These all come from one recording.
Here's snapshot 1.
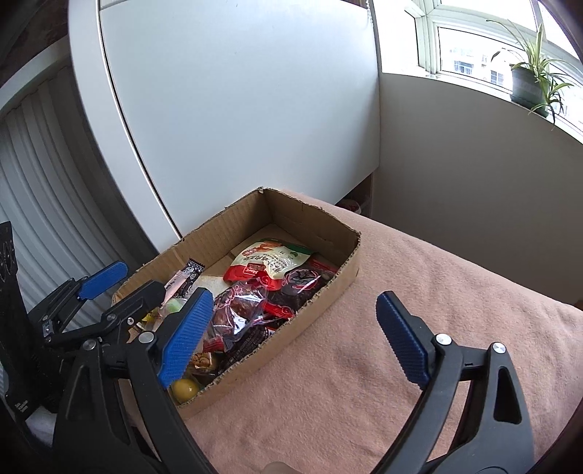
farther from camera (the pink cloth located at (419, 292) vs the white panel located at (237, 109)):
the white panel
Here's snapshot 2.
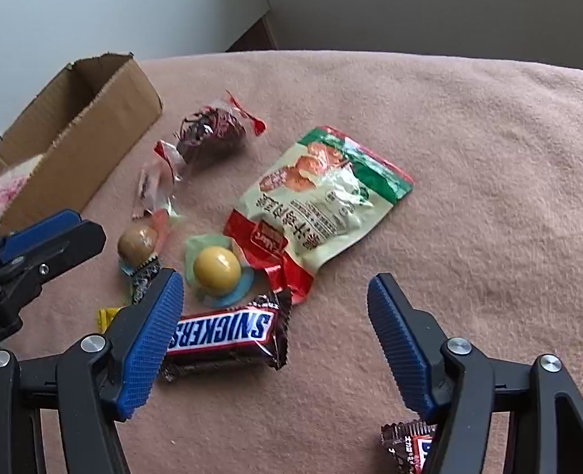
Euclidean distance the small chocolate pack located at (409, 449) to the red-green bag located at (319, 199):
13 centimetres
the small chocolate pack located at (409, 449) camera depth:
11 centimetres
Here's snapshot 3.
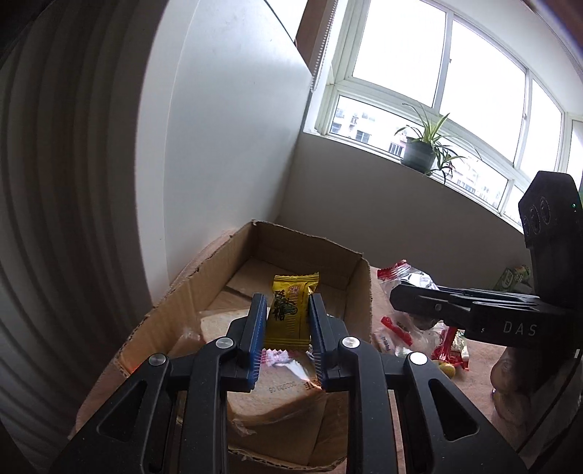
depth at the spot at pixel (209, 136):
22 centimetres
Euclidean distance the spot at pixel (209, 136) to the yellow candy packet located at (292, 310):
21 centimetres
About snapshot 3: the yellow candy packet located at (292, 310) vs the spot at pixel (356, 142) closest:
the yellow candy packet located at (292, 310)
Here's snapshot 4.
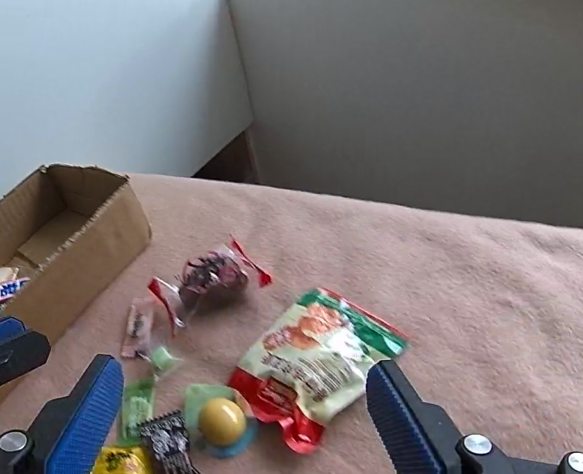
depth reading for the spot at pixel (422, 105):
65 centimetres
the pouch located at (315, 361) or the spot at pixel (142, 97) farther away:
the spot at pixel (142, 97)
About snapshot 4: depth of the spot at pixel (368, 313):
25 centimetres
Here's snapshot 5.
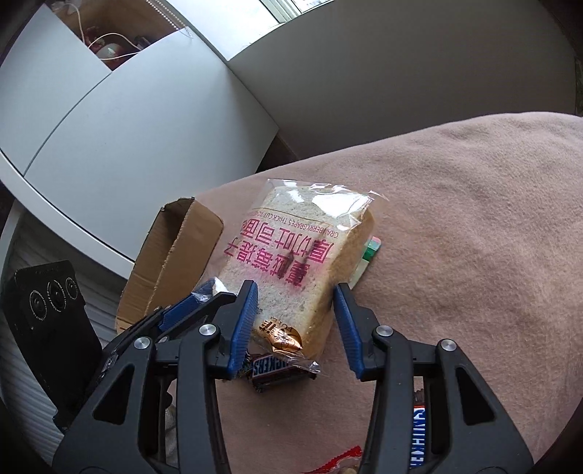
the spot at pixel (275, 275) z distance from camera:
12 centimetres
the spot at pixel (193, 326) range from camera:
11 centimetres
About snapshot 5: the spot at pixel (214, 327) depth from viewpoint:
8 centimetres
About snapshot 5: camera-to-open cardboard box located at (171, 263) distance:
26 centimetres
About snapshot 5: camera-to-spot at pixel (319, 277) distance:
11 centimetres
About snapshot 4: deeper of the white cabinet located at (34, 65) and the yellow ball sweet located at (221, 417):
the white cabinet
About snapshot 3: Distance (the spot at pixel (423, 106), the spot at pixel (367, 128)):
44 centimetres
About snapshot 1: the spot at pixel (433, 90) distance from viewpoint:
43 centimetres
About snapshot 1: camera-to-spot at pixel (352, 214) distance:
34 centimetres
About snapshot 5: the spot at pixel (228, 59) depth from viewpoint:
54 centimetres
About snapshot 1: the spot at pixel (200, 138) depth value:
28 centimetres
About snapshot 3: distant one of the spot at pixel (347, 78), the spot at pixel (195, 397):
the spot at pixel (347, 78)
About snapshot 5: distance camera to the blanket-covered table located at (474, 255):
12 centimetres
